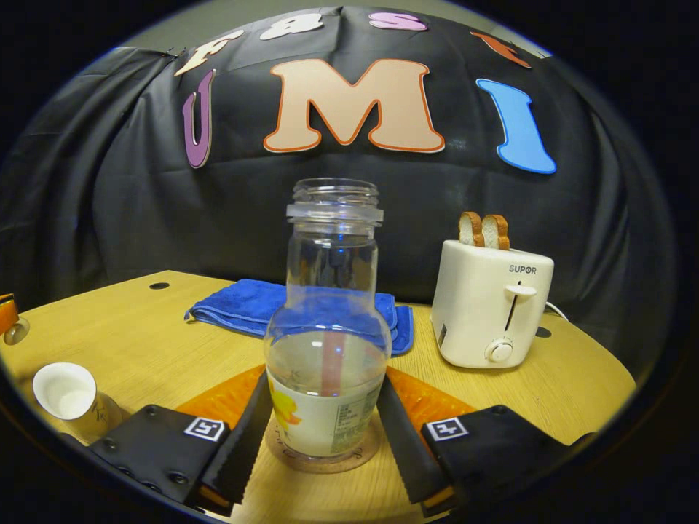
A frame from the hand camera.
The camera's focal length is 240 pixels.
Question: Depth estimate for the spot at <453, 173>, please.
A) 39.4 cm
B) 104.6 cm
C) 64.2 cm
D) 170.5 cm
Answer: A

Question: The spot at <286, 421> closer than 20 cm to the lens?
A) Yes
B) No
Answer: A

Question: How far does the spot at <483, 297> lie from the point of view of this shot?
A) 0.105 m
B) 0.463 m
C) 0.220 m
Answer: C

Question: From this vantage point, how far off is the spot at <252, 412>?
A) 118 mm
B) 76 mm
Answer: B

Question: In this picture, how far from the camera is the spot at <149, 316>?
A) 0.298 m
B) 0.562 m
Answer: A

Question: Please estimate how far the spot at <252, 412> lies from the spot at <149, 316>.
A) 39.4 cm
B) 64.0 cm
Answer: A

